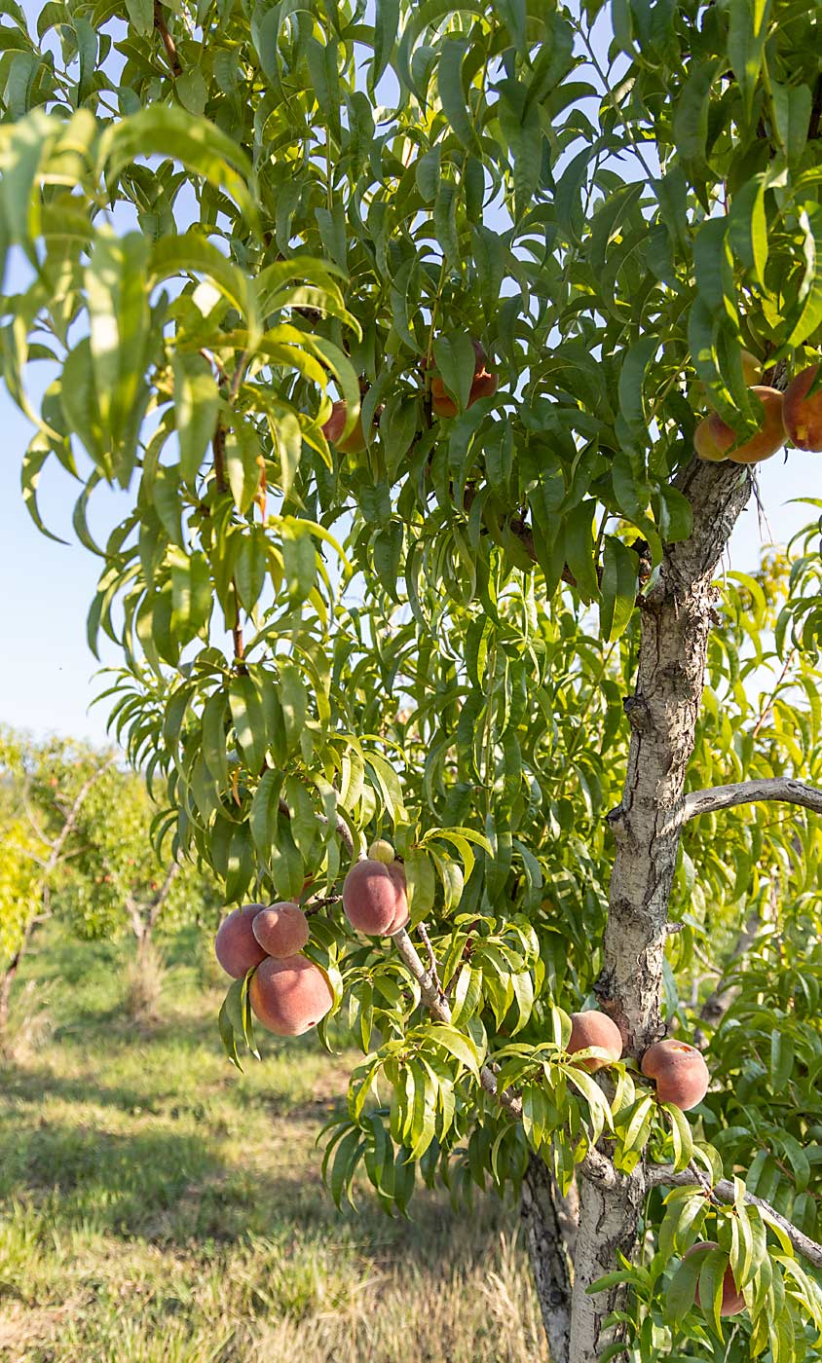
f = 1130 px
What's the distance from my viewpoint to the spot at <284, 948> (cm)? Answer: 104.0 cm
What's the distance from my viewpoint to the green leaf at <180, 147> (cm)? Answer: 60.4 cm
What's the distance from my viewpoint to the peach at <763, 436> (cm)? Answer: 99.8 cm
